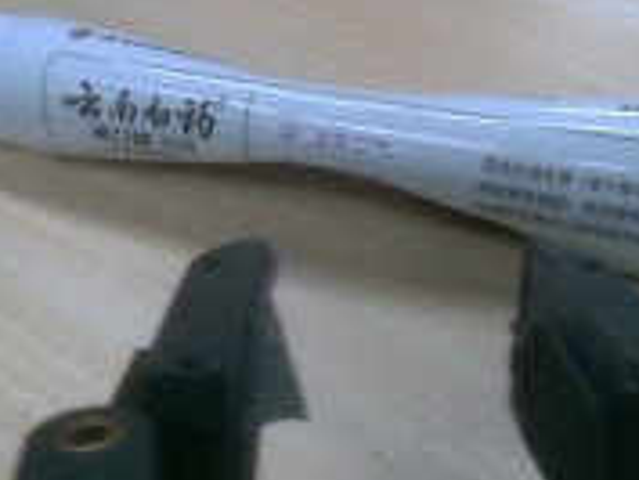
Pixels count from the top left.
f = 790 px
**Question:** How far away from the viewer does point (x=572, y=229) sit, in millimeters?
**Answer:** 137 mm

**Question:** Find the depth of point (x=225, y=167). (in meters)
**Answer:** 0.176 m

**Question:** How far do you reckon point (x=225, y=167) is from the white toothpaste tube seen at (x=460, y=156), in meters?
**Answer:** 0.061 m

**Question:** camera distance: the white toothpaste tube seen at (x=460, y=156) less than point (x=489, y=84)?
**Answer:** Yep

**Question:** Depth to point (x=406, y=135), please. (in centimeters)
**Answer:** 13.7 cm

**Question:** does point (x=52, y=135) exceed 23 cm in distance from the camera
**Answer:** Nope

